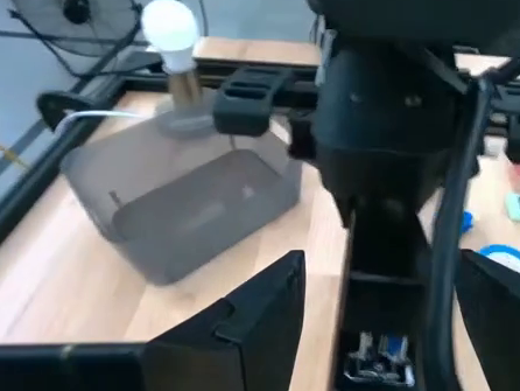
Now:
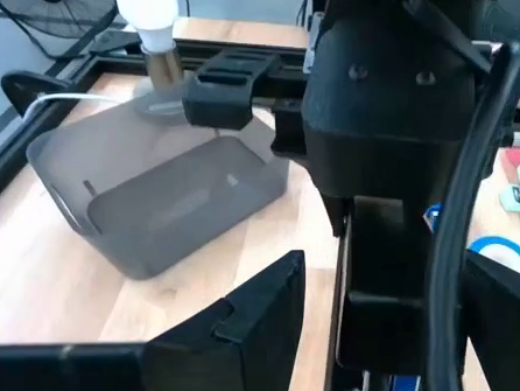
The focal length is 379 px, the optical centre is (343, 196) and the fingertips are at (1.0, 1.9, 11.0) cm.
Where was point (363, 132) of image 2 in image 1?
[360, 146]
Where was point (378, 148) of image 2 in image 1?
[373, 159]
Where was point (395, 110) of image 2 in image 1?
[392, 127]
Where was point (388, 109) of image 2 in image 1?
[386, 126]
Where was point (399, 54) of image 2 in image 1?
[390, 80]
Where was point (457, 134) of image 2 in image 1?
[445, 147]
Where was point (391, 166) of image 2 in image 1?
[388, 175]
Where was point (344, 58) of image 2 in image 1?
[345, 84]
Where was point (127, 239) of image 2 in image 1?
[150, 246]
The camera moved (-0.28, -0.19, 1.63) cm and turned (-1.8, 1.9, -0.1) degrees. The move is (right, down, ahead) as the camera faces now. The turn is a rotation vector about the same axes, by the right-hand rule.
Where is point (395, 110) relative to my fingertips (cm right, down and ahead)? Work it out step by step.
Same point in image 1: (392, 127)
Lens distortion: small
Without the rotation = (392, 127) rotated by (1.8, -1.9, 0.1) degrees = (380, 115)
Disparity in x = 380 - 395 = -15 px
Pixels from centre = 380 - 343 = 37 px
Depth = (focal length * move right - pixels from centre * move ahead) / disparity = (379 * (-0.28) - 37 * 1.63) / (-15) = (-106.12 - 60.31) / (-15) = -166.43 / (-15) = 11.1 cm
Right of the camera = (x - centre x) * depth / focal length = (395 - 343) * 11.1 / 379 = 1.5 cm
Down from the camera = (y - centre y) * depth / focal length = (110 - 196) * 11.1 / 379 = -2.5 cm
From the fingertips = (right, down, depth) - fingertips = (1.5, -2.5, 11.1) - (1.0, 1.9, 11.0) = (0.5, -4.4, 0.1) cm
Between the fingers? no
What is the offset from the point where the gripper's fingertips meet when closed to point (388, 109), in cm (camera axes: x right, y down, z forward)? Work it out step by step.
Same point in image 1: (386, 126)
Lens distortion: small
Without the rotation = (386, 126) rotated by (1.8, -1.9, 0.1) degrees = (374, 114)
Disparity in x = 374 - 388 = -14 px
Pixels from centre = 374 - 343 = 31 px
Depth = (focal length * move right - pixels from centre * move ahead) / disparity = (379 * (-0.28) - 31 * 1.63) / (-14) = (-106.12 - 50.53) / (-14) = -156.65 / (-14) = 11.2 cm
Right of the camera = (x - centre x) * depth / focal length = (388 - 343) * 11.2 / 379 = 1.3 cm
Down from the camera = (y - centre y) * depth / focal length = (109 - 196) * 11.2 / 379 = -2.6 cm
From the fingertips = (right, down, depth) - fingertips = (1.3, -2.6, 11.2) - (1.0, 1.9, 11.0) = (0.3, -4.5, 0.2) cm
Between the fingers? no
